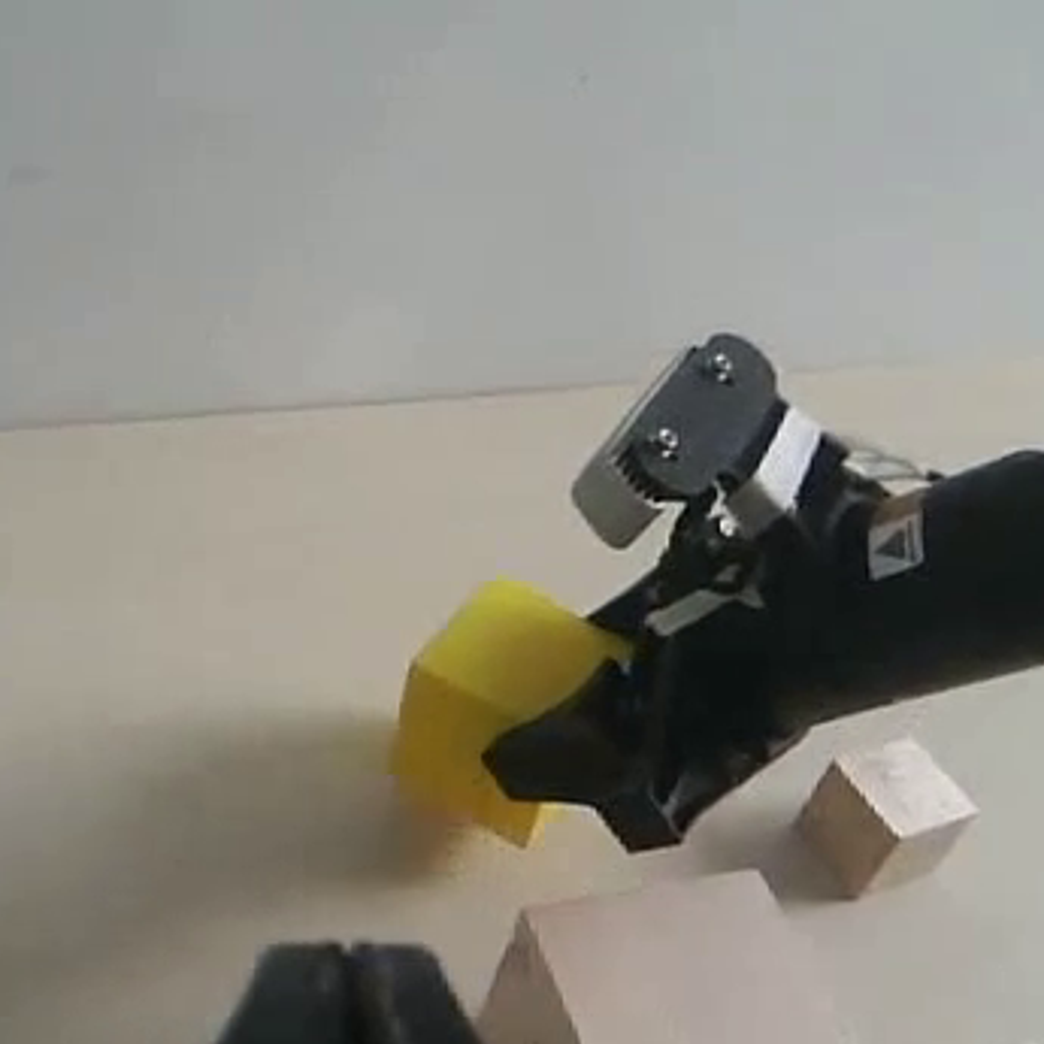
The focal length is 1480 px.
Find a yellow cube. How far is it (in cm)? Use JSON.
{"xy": [515, 652], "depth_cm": 52.3}
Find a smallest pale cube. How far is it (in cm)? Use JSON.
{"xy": [885, 815], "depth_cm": 53.9}
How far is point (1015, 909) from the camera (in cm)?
56.6
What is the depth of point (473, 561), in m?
0.657
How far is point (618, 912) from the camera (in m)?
0.441
